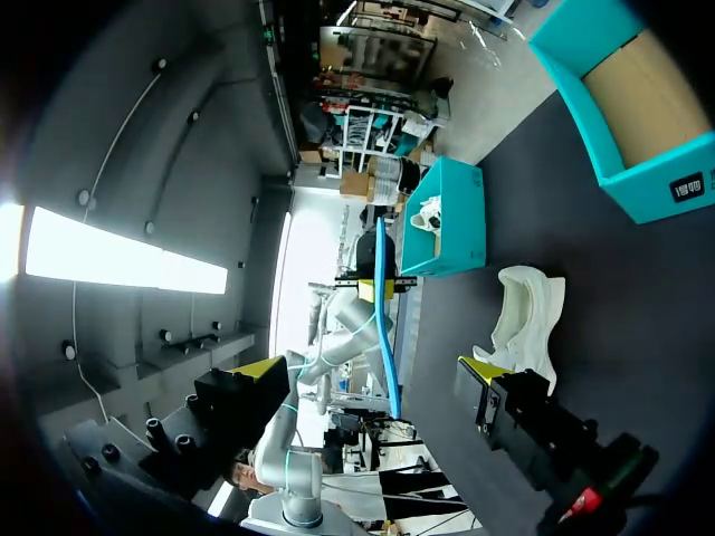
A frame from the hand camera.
For this image, determine the depth of the shoe at 531,313.
1.0 ft or so.

Camera distance of the spot at pixel 456,353?
Roughly 2.2 ft from the viewpoint.

Next: the spot at pixel 382,124 or the spot at pixel 477,115, which is closer to the camera?
Looks like the spot at pixel 477,115.

How far from the camera would you say the spot at pixel 425,76 is?
I'd estimate 9.3 ft.

Pick the nearer of the spot at pixel 436,183 and the spot at pixel 364,254.
The spot at pixel 364,254 is the nearer one.

Any idea how far the spot at pixel 288,295 is from the shoe at 531,313?
approx 16.3 ft

depth of the spot at pixel 288,295
The depth is 15.7 ft.

Measure how far the spot at pixel 364,254 and the spot at pixel 436,183 are from each other.
I'd say 1.6 ft.

